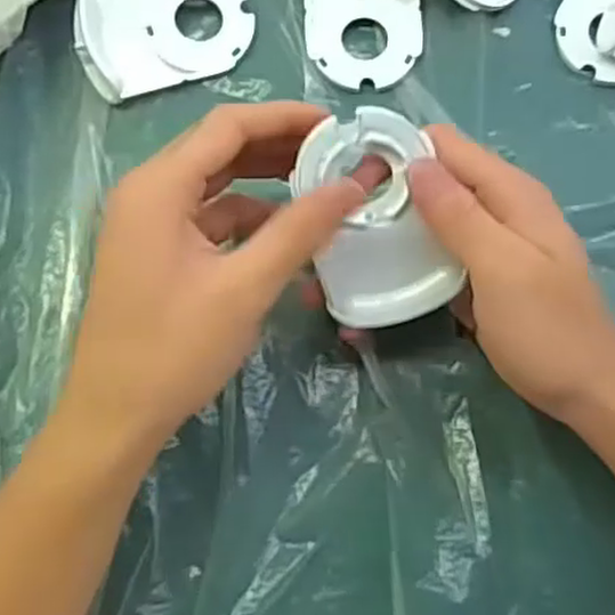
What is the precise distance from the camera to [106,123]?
1.243ft

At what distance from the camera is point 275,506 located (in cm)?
33.6

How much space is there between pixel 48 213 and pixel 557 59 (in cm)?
25.8

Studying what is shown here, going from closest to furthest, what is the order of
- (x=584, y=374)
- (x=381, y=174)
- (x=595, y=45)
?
(x=584, y=374)
(x=381, y=174)
(x=595, y=45)

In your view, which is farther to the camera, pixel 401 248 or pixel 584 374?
pixel 401 248

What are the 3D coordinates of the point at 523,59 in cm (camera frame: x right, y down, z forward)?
(10.8, -12.4, 37.7)

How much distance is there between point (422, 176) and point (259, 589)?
0.565ft

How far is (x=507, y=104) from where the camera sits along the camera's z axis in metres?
0.369

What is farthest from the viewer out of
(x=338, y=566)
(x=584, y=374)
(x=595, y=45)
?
(x=595, y=45)

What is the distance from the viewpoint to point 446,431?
0.342m

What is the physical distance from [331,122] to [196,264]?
73mm

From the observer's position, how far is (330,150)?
290mm

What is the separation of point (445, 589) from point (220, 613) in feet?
0.283

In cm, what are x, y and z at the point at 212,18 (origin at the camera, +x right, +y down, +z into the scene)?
(-4.7, -14.5, 38.6)

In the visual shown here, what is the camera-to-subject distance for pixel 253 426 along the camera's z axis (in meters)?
0.333

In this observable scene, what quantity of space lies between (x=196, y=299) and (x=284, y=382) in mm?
92

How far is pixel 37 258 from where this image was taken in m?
0.367

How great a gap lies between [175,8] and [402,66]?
0.116 m

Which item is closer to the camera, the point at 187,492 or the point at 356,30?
the point at 187,492

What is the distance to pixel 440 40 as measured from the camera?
14.77 inches

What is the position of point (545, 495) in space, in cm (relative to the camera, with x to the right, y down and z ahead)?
(10.0, 7.7, 33.4)

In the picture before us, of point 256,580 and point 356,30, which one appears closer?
point 256,580

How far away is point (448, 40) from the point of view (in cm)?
37.5
